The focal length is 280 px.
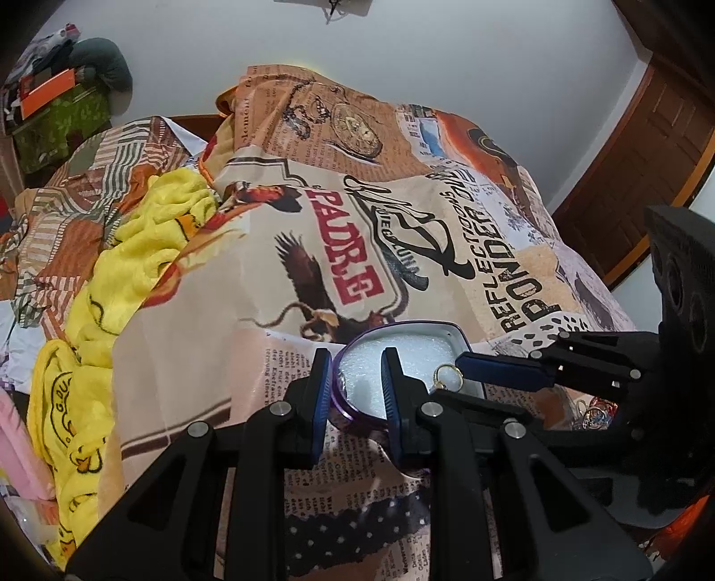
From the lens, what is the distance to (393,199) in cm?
35.6

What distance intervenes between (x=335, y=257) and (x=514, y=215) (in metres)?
0.287

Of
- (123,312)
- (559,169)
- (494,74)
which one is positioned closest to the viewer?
(123,312)

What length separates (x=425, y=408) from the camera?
7.8 centimetres

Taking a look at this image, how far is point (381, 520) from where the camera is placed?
0.115 meters

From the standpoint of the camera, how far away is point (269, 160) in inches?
14.11

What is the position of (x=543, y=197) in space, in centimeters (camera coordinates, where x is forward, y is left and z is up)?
(181.8, -154.4, 76.0)

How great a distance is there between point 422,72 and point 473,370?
1451mm

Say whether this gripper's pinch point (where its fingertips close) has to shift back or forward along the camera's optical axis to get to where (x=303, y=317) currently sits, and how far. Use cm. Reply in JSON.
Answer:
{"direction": "forward", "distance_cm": 4.6}

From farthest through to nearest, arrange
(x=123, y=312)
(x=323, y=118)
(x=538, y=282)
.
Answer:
(x=323, y=118) → (x=538, y=282) → (x=123, y=312)

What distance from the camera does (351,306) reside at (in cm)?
20.6

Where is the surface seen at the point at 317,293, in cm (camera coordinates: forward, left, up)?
(19.7, 2.9, -0.4)

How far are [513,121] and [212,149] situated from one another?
167.5 centimetres

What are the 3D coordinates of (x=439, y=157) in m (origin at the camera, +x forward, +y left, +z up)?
(0.574, -0.189, 0.307)

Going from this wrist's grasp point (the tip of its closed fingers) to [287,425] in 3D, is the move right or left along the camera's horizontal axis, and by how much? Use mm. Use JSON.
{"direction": "left", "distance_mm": 21}

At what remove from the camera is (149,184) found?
0.376 metres

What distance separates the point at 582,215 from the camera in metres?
1.534

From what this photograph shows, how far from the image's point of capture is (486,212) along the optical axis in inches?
13.91

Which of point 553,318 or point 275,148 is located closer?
point 553,318

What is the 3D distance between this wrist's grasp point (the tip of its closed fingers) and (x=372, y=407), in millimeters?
35

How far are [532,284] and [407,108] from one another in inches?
26.71

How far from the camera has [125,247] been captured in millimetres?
214

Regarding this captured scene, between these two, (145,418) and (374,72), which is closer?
(145,418)

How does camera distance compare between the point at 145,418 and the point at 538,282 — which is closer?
the point at 145,418

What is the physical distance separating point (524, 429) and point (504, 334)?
7.16 inches

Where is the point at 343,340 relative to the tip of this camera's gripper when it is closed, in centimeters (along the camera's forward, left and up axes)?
(5.8, 1.0, -0.1)

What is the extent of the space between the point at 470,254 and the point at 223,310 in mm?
239
